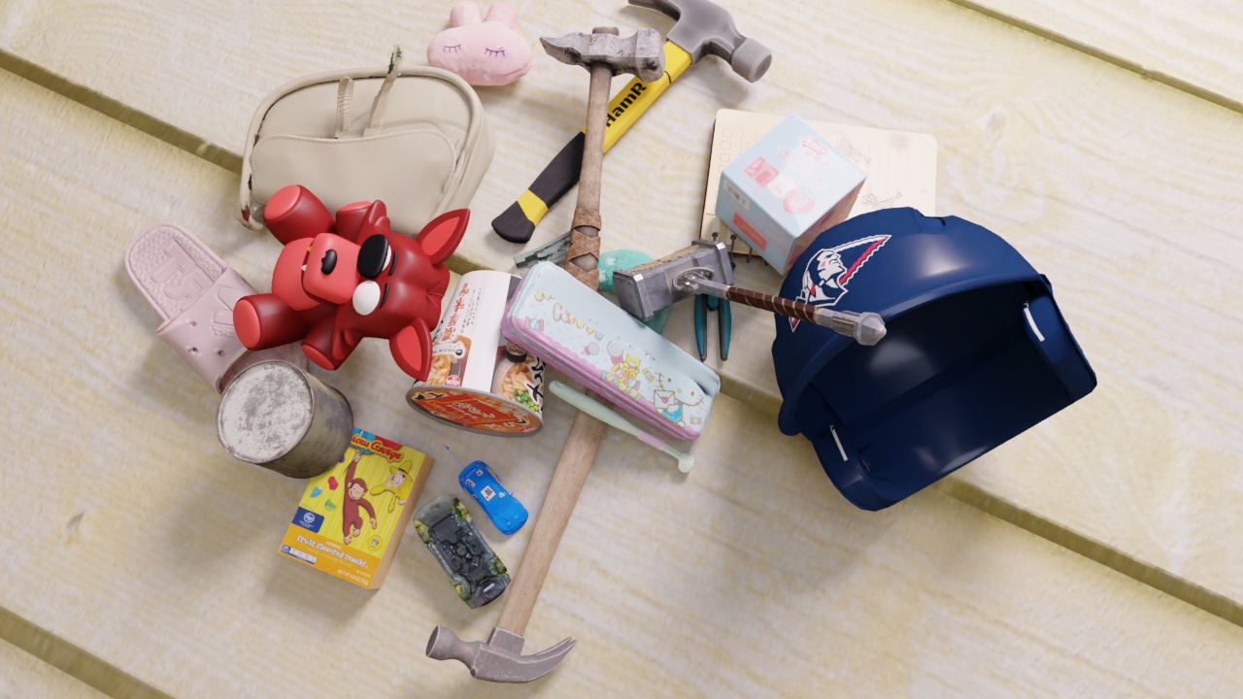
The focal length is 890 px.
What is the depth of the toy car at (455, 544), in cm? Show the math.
Edge pixels: (429, 501), (495, 599)
Real span ≈ 10.7 cm
Span in pixels = √((495 - 429)² + (599 - 501)²) = 118 px
Distance from the camera = focal length · real span / span in pixels = 890 · 10.7 / 118 = 80.7 cm
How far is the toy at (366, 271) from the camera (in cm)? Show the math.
Edge pixels: (234, 305), (432, 356)
Real span ≈ 18.0 cm
Span in pixels = √((432 - 234)² + (356 - 305)²) = 204 px
Distance from the camera = focal length · real span / span in pixels = 890 · 18.0 / 204 = 78.5 cm
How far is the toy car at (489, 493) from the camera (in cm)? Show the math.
Edge pixels: (464, 464), (520, 529)
Real span ≈ 7.7 cm
Span in pixels = √((520 - 464)² + (529 - 464)²) = 86 px
Distance from the camera = focal length · real span / span in pixels = 890 · 7.7 / 86 = 79.7 cm
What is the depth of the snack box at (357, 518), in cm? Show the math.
Edge pixels: (387, 439), (328, 573)
Real span ≈ 13.4 cm
Span in pixels = √((387 - 328)² + (573 - 439)²) = 146 px
Distance from the camera = focal length · real span / span in pixels = 890 · 13.4 / 146 = 81.7 cm
